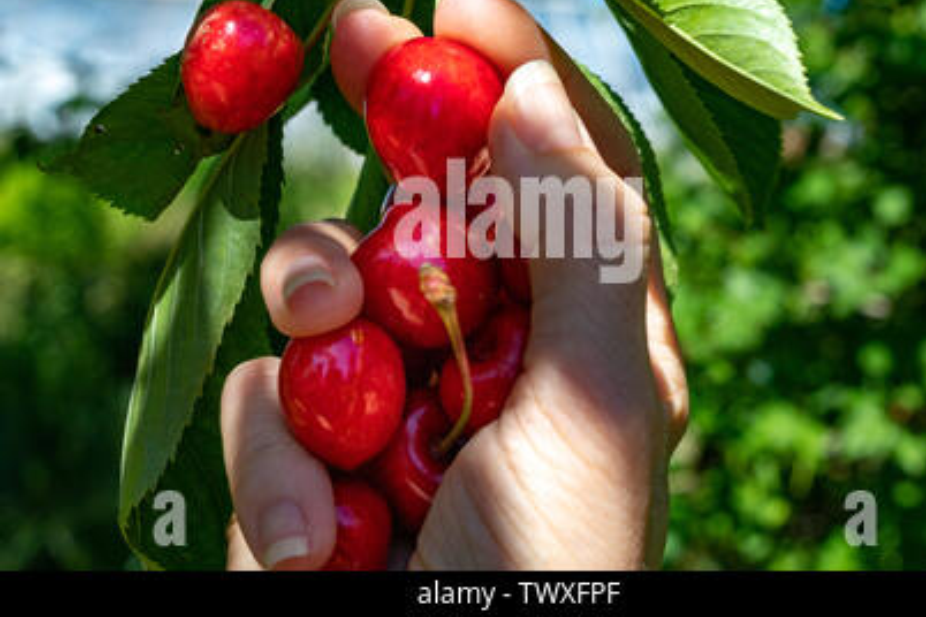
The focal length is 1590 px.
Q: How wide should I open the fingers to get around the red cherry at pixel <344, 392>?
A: 22 millimetres.
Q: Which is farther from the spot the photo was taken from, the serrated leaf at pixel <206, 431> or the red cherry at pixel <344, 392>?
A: The serrated leaf.
